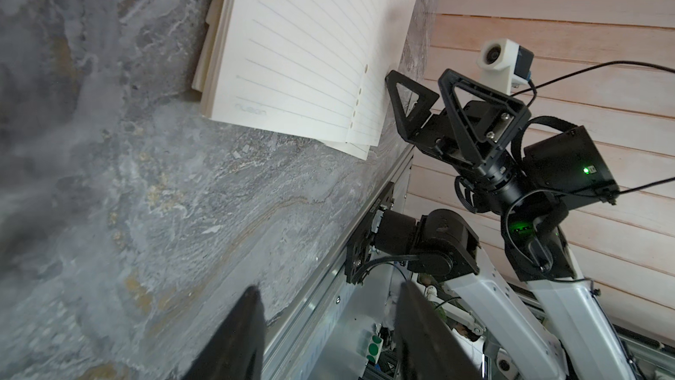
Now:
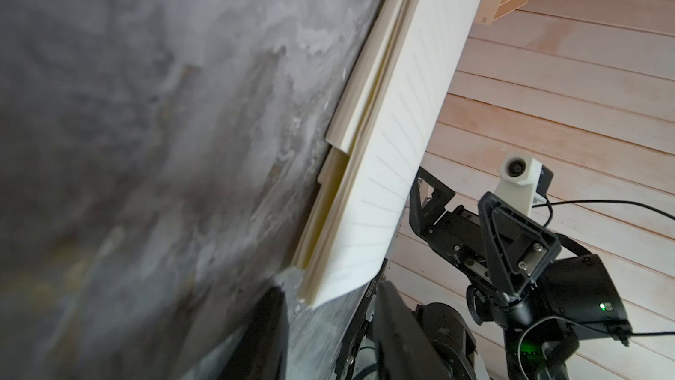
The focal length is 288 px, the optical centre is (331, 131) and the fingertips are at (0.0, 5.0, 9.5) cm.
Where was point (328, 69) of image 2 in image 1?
out of view
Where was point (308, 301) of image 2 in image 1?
[209, 113]
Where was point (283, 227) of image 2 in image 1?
[172, 52]
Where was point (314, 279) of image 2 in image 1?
[209, 94]
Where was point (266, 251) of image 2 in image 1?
[156, 66]
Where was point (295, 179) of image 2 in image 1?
[171, 8]
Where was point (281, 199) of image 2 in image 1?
[158, 21]
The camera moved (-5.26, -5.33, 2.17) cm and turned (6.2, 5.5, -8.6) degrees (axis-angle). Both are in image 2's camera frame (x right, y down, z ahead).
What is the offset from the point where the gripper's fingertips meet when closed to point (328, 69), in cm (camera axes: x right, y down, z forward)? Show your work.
Same point in image 1: out of view, so can't triangulate
Depth by eye ≈ 8.1 cm
Right of the camera = (x - centre x) · depth / focal length = (328 - 331) · 8.1 / 288 = -0.1 cm
Down from the camera = (y - centre y) · depth / focal length = (69 - 131) · 8.1 / 288 = -1.7 cm
From the fingertips = (right, down, depth) - fingertips = (-0.1, -1.7, 8.1) - (0.0, 5.0, 9.5) = (-0.1, -6.7, -1.4) cm
Between the fingers? no
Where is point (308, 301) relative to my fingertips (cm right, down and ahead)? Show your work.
Same point in image 1: (209, 113)
Lens distortion: small
Without the rotation = (209, 113) rotated by (-6.2, -5.5, 8.6) degrees = (178, 123)
Disparity in y = 123 - 301 = -178 px
Pixels from centre = 123 - 131 = -8 px
Depth = (focal length · move down - pixels from centre · move ahead) / disparity = (288 · (-5.33) - (-8) · 2.17) / (-178) = (-1535.04 - (-17.36)) / (-178) = -1517.68 / (-178) = 8.5 cm
Right of the camera ≈ -0.7 cm
Down from the camera ≈ 4.7 cm
From the fingertips = (right, down, depth) - fingertips = (-0.7, 4.7, 8.5) - (0.0, 5.0, 9.5) = (-0.7, -0.3, -1.0) cm
Between the fingers? yes
